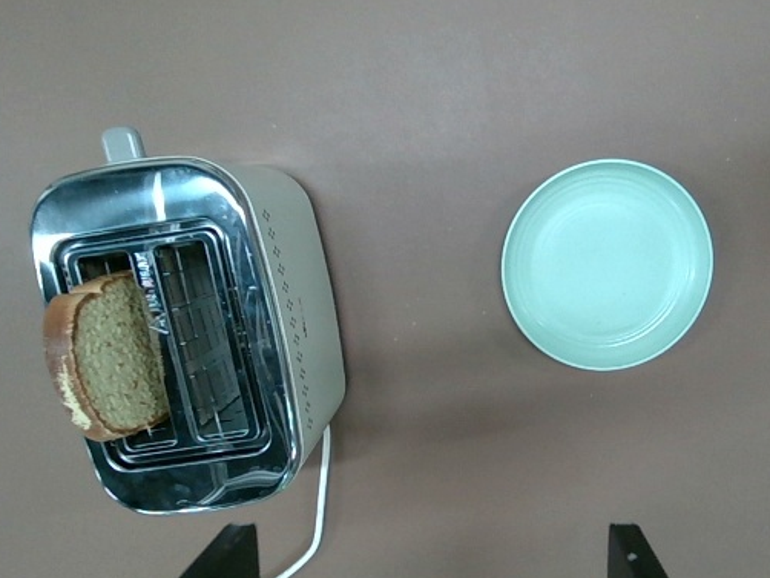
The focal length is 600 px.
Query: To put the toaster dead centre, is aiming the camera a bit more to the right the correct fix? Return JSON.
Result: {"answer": "no"}
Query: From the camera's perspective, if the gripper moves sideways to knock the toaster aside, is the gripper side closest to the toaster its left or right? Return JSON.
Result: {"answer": "left"}
